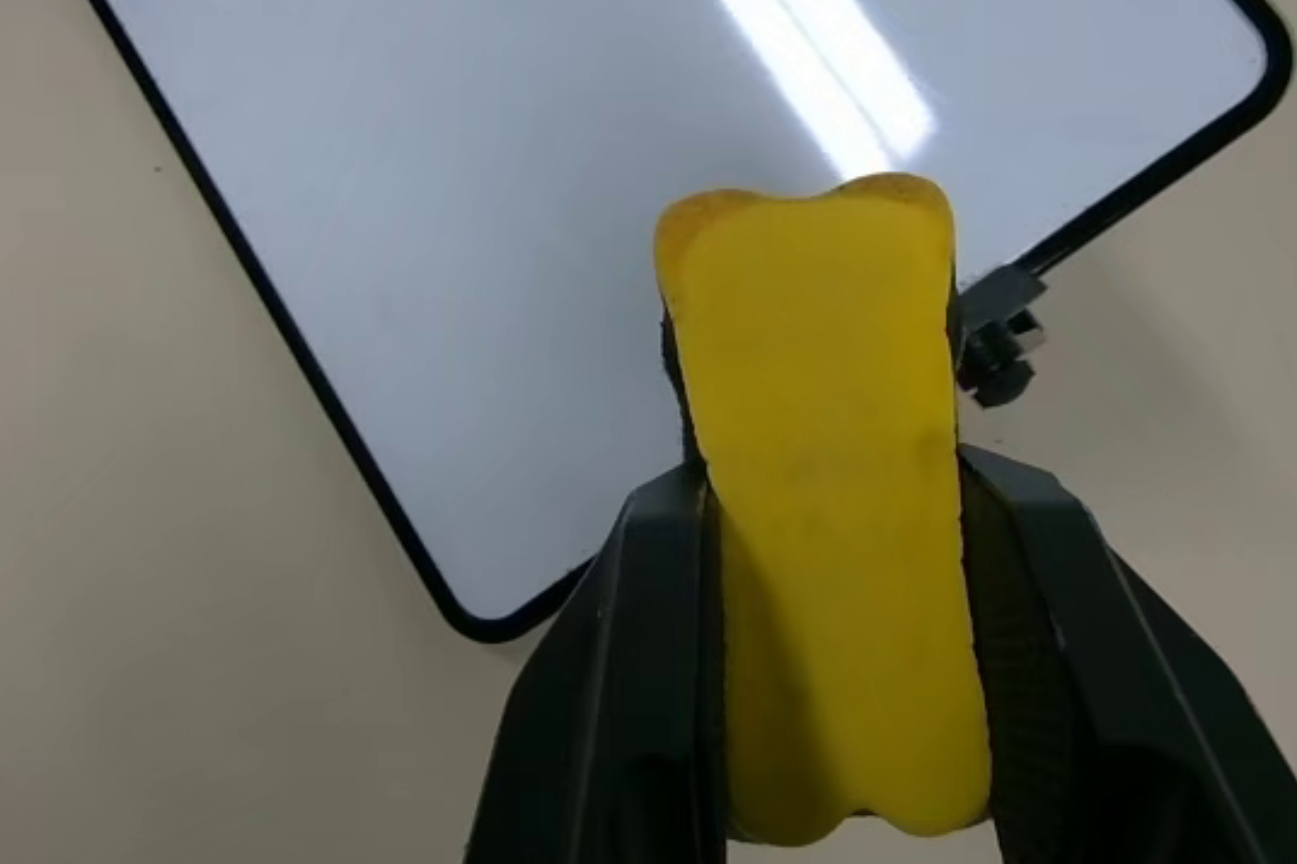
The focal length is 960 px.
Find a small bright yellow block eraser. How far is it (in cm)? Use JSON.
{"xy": [804, 301], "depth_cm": 9.1}
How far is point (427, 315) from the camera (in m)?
0.213
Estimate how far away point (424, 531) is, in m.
0.213
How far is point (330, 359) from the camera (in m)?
0.219
